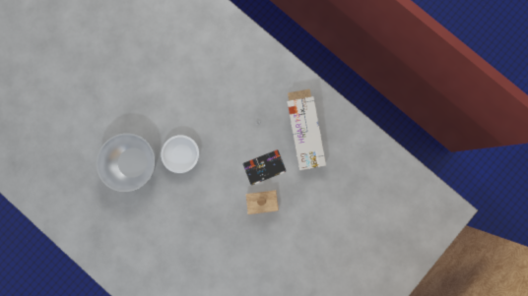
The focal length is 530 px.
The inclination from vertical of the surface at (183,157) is 89°.
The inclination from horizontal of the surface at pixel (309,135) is 9°.
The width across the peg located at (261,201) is 1.7 centimetres.
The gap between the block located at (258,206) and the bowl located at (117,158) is 20.4 centimetres.
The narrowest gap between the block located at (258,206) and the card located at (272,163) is 1.7 centimetres.
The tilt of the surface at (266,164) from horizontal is 0°.
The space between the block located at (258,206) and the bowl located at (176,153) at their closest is 12.9 centimetres.
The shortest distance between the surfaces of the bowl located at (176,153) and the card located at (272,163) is 9.9 centimetres.
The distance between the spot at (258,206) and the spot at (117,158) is 33.5 centimetres.
